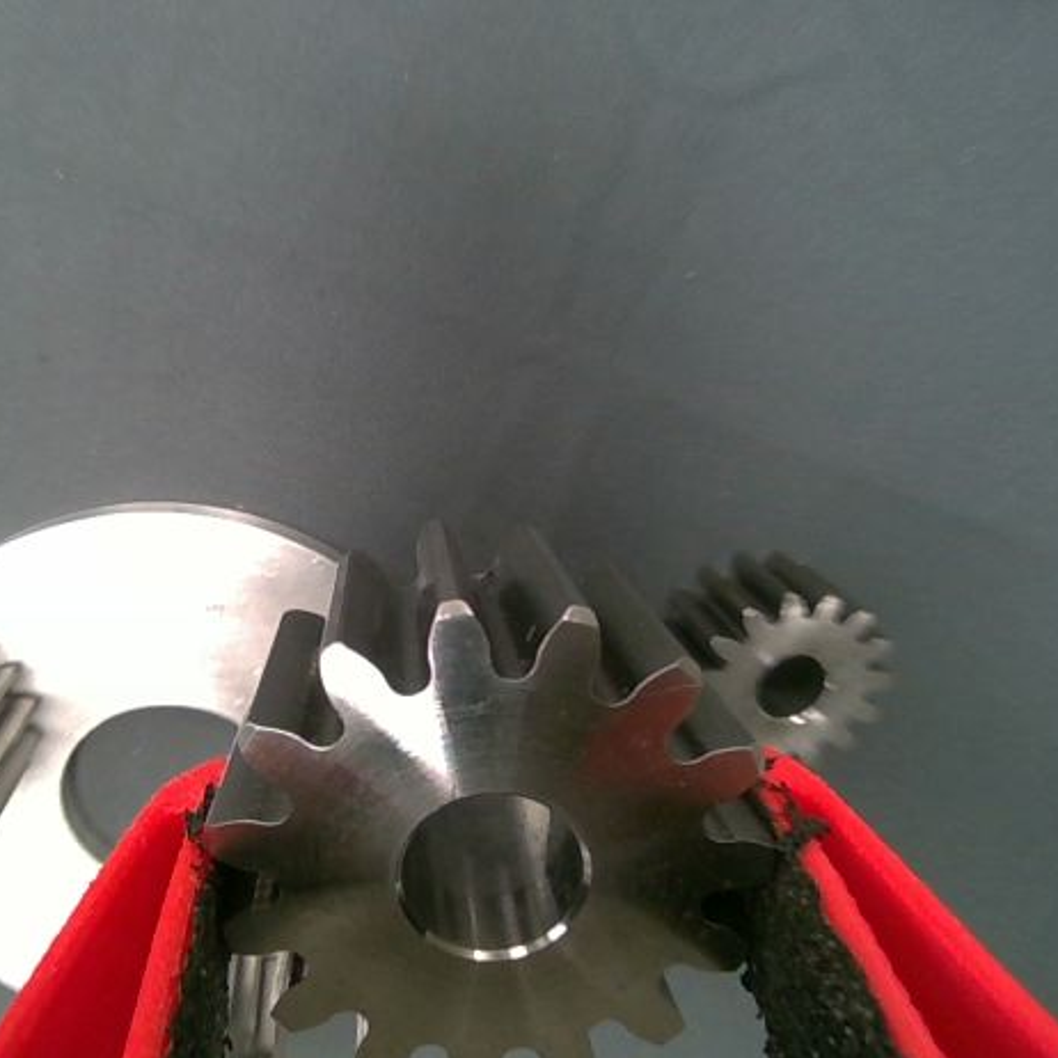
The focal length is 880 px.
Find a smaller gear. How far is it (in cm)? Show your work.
Position in the image: (793, 658)
Opposite edges: (705, 568), (859, 722)
Size in pixels = sqrt((859 - 705)^2 + (722 - 568)^2) = 218 px
Actual size ≈ 4.5 cm
Distance = focal length * actual size / size in pixels = 880 * 4.5 / 218 = 18.2 cm
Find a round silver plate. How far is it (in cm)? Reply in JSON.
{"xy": [138, 605], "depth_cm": 18.2}
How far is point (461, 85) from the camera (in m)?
0.16
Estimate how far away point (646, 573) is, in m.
0.20
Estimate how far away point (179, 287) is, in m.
0.17
